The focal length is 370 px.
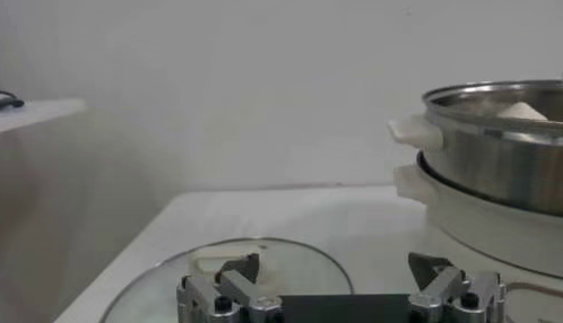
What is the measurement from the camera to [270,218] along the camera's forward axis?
0.641 meters

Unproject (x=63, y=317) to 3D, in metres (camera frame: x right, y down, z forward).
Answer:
(-0.249, 0.180, 0.443)

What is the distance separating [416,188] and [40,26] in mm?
734

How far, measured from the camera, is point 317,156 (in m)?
0.745

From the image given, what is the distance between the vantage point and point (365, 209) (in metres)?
0.642

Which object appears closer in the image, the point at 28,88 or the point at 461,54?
the point at 461,54

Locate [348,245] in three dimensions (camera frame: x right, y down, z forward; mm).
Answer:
(99, 123, 532)

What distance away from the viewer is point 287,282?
0.461m

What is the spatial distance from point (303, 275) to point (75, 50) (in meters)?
0.604

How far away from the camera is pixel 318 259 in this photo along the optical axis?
49.9cm

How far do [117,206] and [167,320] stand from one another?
1.550 feet

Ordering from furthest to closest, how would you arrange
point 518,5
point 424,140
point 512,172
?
point 518,5 > point 424,140 > point 512,172

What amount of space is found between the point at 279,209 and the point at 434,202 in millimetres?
350

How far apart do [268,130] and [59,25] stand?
426 millimetres

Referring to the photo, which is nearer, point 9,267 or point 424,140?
point 424,140

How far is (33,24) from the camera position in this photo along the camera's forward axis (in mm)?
729

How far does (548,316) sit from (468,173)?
0.445ft

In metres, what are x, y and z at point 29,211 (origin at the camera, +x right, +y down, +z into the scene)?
(-0.544, 0.110, 0.852)

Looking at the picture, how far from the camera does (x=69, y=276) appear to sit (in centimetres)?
89.7

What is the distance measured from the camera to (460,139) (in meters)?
0.315

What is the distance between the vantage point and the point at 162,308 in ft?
1.439

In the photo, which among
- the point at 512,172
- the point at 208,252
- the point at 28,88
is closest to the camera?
the point at 512,172
